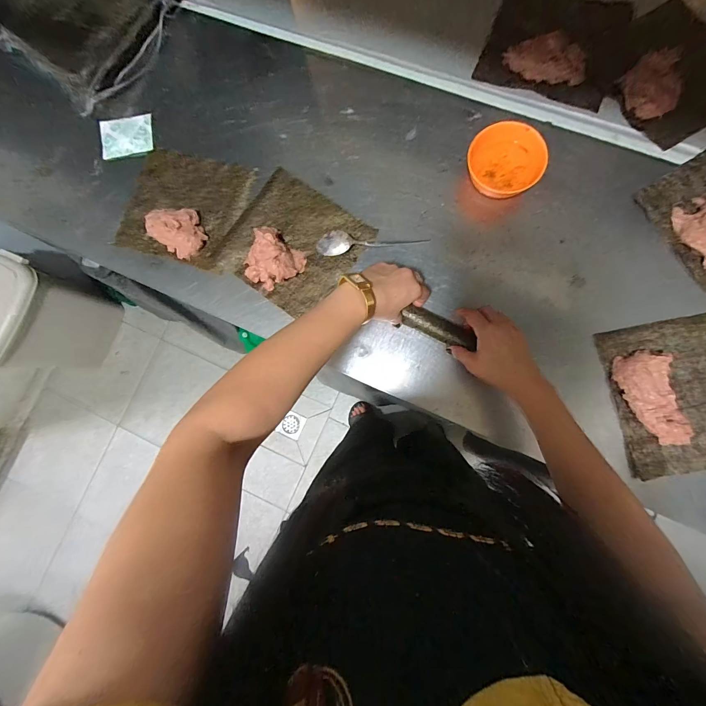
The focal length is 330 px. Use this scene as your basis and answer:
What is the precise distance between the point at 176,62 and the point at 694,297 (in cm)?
90.7

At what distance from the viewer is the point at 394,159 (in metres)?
0.525

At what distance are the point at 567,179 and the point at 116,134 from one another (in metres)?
0.736

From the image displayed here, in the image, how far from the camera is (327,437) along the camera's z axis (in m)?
1.296

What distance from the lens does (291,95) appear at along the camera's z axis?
0.562 meters

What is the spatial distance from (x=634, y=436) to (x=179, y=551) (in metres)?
0.545

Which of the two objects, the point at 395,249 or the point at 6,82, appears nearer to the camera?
the point at 395,249

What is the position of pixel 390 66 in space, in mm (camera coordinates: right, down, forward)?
(62, -479, 548)

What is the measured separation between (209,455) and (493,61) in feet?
2.298

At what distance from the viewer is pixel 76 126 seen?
63.5 cm

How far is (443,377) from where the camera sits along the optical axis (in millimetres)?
483

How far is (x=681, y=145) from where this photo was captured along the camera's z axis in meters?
0.491

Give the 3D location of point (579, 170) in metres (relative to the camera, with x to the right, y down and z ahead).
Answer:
(0.336, -0.271, 0.488)

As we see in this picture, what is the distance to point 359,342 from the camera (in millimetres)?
499

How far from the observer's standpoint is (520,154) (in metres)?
0.478

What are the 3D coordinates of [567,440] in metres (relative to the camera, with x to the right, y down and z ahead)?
(0.228, 0.094, 0.352)

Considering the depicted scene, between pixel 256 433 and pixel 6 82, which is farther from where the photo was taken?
pixel 6 82

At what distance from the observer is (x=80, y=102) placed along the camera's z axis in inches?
21.74

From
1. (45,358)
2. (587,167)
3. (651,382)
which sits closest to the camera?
(651,382)

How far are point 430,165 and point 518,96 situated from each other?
7.25 inches

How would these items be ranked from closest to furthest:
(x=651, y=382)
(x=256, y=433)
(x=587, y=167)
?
(x=256, y=433) → (x=651, y=382) → (x=587, y=167)

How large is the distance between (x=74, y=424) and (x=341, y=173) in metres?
1.716

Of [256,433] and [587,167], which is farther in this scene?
[587,167]
